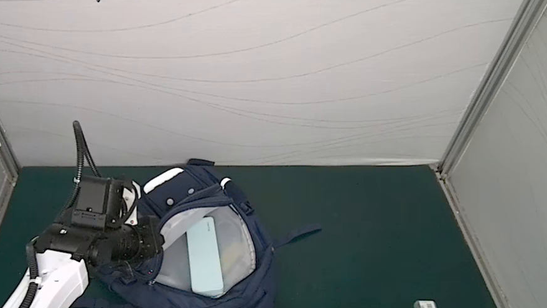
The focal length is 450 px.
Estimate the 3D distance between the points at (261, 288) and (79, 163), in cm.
46.1
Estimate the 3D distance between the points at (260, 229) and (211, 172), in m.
0.220
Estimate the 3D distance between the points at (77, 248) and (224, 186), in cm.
58.4
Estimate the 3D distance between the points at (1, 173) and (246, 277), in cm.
74.7
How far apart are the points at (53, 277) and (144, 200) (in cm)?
56.9
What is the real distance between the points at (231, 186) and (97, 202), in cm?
52.8
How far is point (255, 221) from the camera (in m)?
1.023
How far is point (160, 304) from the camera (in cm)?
89.4
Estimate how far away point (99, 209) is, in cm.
63.7
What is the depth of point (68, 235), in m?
0.588
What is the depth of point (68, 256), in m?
0.558
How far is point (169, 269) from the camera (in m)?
0.951
